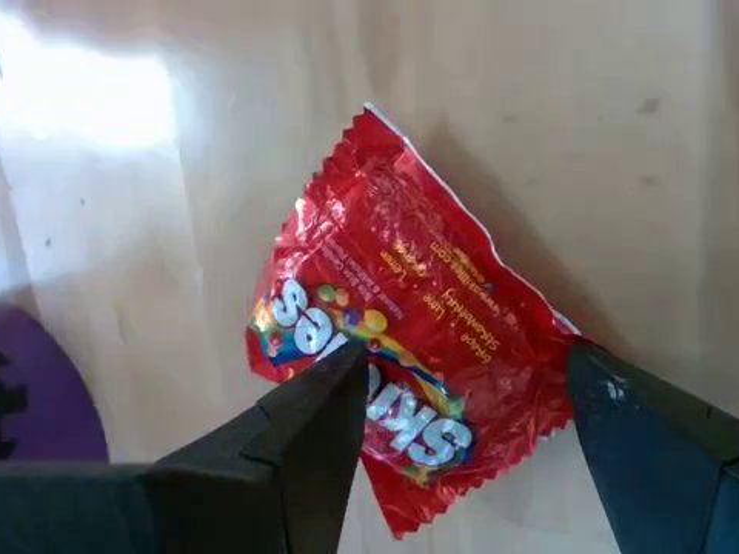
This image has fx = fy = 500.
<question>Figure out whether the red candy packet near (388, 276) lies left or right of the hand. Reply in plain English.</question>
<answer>I'd say left.</answer>
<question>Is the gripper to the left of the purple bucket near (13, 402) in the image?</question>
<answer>No.</answer>
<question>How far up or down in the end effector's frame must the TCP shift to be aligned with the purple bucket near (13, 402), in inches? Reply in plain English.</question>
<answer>Shift 1.5 inches down.</answer>
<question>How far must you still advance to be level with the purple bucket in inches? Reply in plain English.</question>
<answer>Close to 1.7 inches.</answer>
